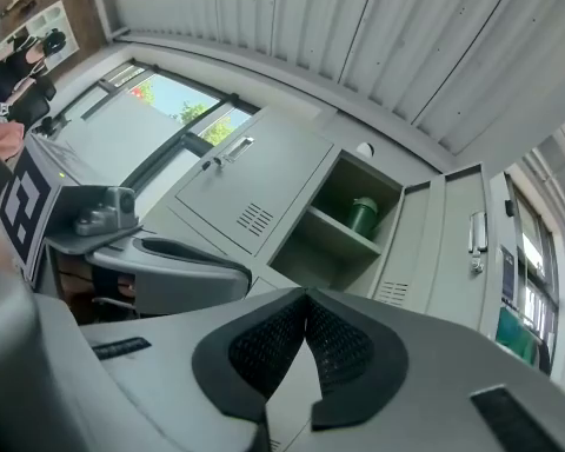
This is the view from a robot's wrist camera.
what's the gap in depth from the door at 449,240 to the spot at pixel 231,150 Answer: 19.5cm
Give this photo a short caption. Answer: A tilted view past a robot's gripper toward a grey locker standing open in a workspace.
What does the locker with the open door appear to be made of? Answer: Painted metal
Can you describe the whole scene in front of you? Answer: You are looking past your grey and black gripper at a tilted view of a room with grey lockers, one of them open with a green container on its shelf. To the left there is another grey robotic part and a panel with a black and white marker, with windows behind them. A ribbed, light-coloured ceiling runs overhead.
